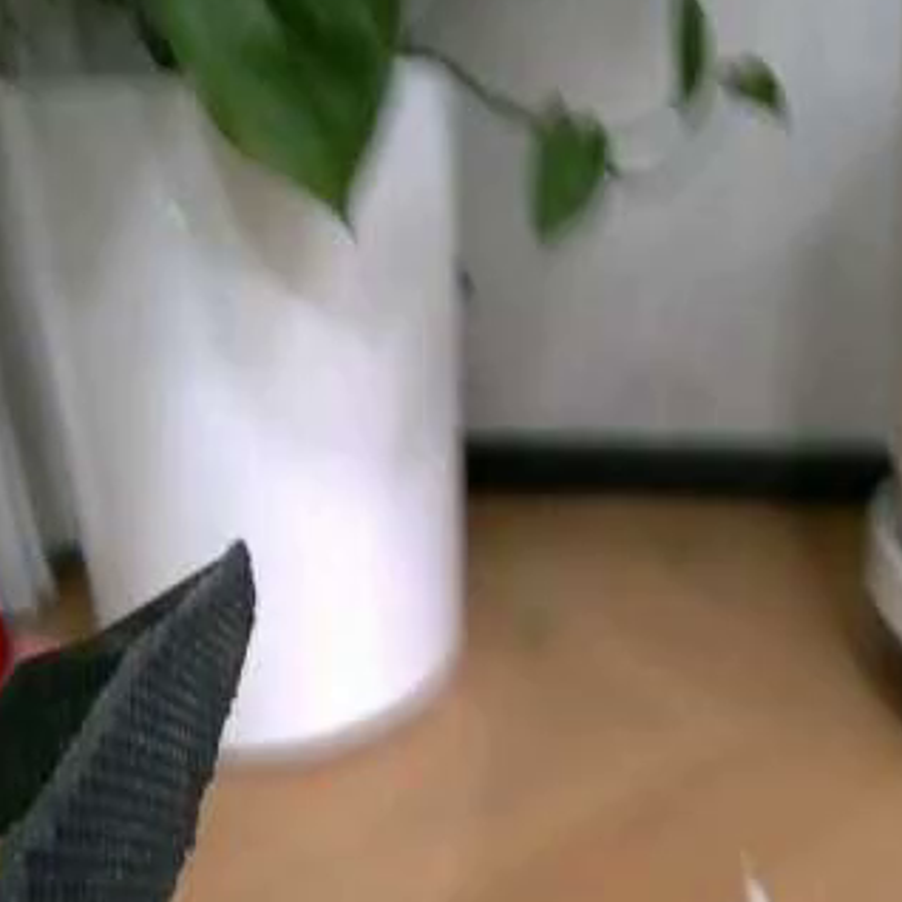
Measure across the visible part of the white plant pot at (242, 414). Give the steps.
Physical size ≈ 32.5 cm
Edges: (61, 420), (455, 407)
Apparent size = √((455 - 61)² + (420 - 407)²) = 394 px
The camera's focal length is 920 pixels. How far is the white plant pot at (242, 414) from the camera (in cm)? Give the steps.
Depth = focal length · physical size / apparent size = 920 · 32.5 / 394 = 75.9 cm
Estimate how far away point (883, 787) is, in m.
0.752
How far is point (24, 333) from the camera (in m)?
0.989
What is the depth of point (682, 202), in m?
1.111
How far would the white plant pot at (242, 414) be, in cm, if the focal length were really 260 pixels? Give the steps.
Depth = focal length · physical size / apparent size = 260 · 32.5 / 394 = 21.4 cm
